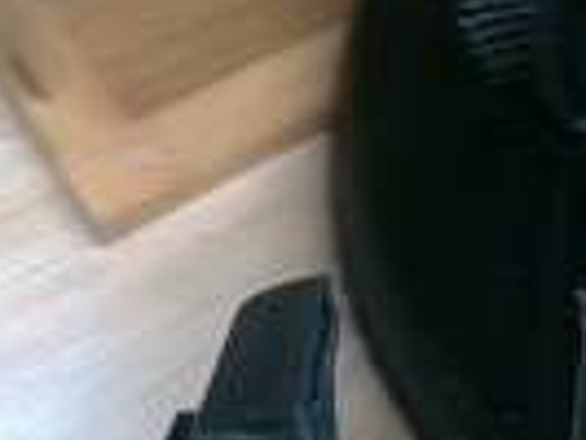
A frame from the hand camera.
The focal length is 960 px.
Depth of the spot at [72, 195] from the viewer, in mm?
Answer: Approx. 235 millimeters.
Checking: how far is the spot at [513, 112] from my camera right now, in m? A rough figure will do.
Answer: Approx. 0.18 meters.
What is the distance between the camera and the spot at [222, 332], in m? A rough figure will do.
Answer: Approx. 0.22 meters.
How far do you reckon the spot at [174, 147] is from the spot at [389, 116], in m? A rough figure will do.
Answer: Approx. 0.06 meters.
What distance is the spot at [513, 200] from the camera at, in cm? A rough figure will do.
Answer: Approx. 17 centimeters.
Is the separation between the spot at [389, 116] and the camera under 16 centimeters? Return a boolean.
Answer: False
